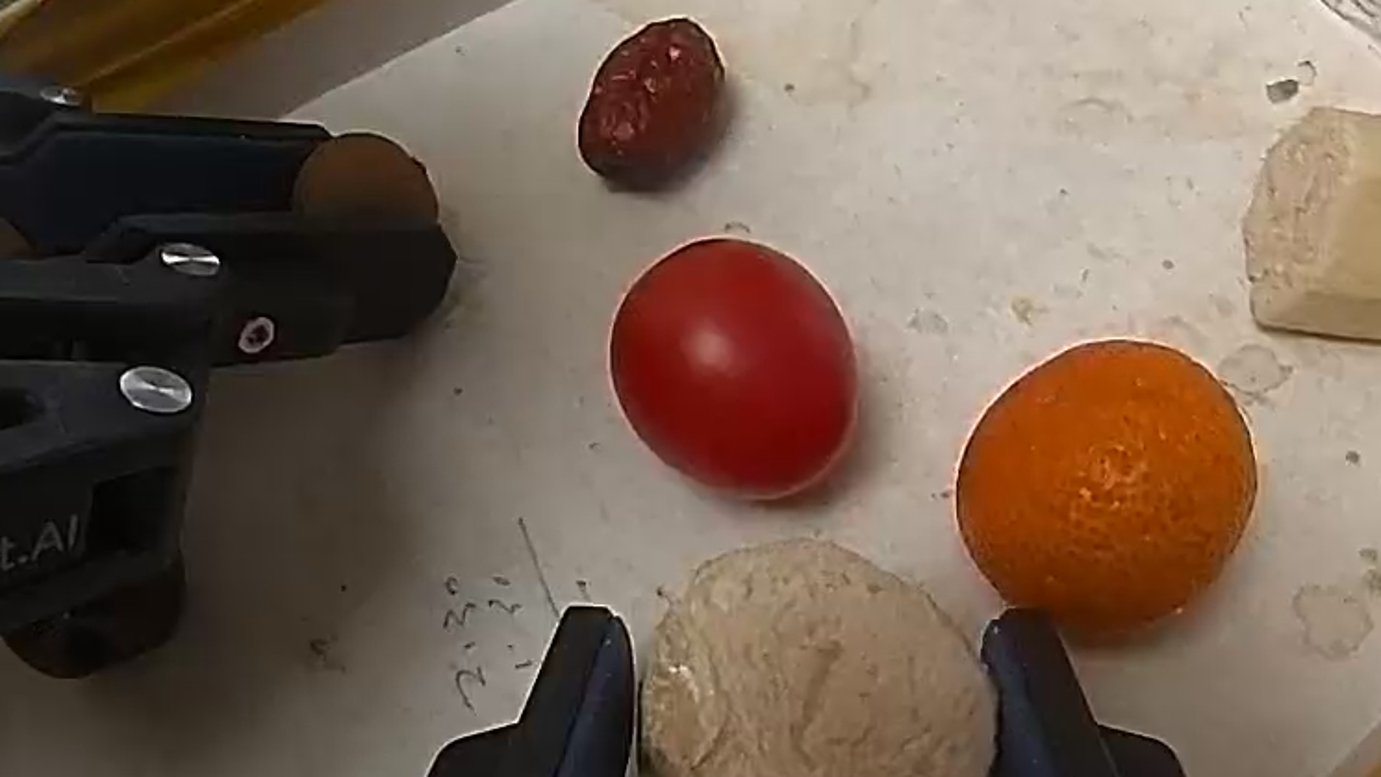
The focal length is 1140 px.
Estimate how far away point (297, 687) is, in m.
0.132
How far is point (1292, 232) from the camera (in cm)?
15.2
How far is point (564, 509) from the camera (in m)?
0.147
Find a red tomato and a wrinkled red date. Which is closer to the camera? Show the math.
Red tomato: pixel (734, 369), depth ≈ 13.2 cm
Wrinkled red date: pixel (651, 101), depth ≈ 16.7 cm
Compare the depths: 13.2 < 16.7
Closer: red tomato
